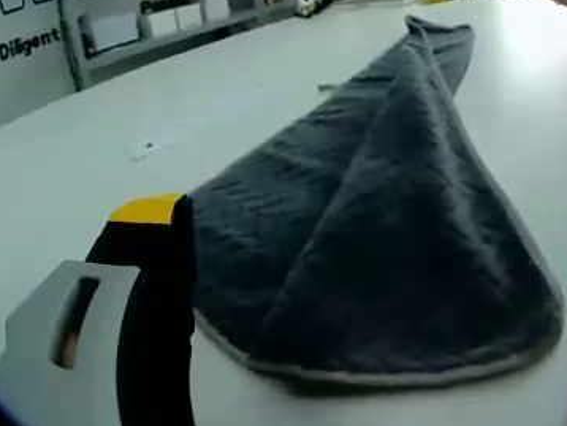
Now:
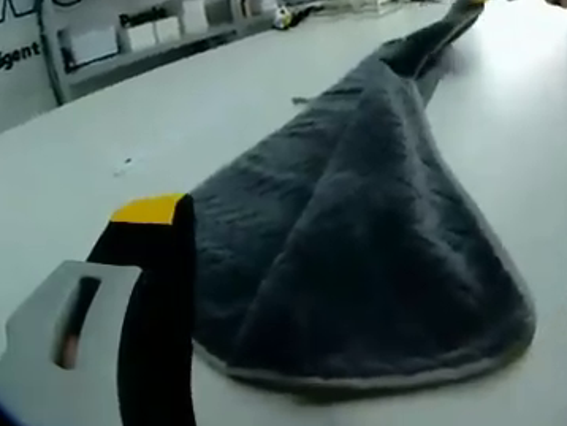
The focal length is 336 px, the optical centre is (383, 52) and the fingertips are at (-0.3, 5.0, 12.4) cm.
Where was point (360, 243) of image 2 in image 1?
[391, 232]
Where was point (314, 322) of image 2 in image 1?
[341, 313]
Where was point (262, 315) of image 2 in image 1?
[288, 306]
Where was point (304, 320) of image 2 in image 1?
[331, 311]
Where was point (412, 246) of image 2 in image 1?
[446, 236]
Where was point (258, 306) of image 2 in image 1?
[285, 296]
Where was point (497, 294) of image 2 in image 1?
[526, 289]
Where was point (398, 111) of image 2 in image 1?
[427, 99]
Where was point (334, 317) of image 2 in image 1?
[363, 307]
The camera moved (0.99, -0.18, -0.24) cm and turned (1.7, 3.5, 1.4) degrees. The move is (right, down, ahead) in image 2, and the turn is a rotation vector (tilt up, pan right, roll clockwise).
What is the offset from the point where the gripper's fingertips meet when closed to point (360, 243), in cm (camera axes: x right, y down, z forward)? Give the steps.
In image 1: (391, 232)
Lens distortion: too large to triangulate
Estimated depth ~ 19.5 cm
Right of the camera ~ -1.5 cm
Down from the camera ~ 12.5 cm
From the fingertips = (right, down, depth) - fingertips = (-1.5, 12.5, 19.5) - (-0.3, 5.0, 12.4) = (-1.2, 7.5, 7.1) cm
Between the fingers? no
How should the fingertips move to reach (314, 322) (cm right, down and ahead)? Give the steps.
In image 1: (341, 313)
Lens distortion: too large to triangulate
Estimated depth ~ 13.3 cm
Right of the camera ~ -3.7 cm
Down from the camera ~ 14.4 cm
From the fingertips = (right, down, depth) - fingertips = (-3.7, 14.4, 13.3) - (-0.3, 5.0, 12.4) = (-3.4, 9.4, 0.9) cm
Between the fingers? no
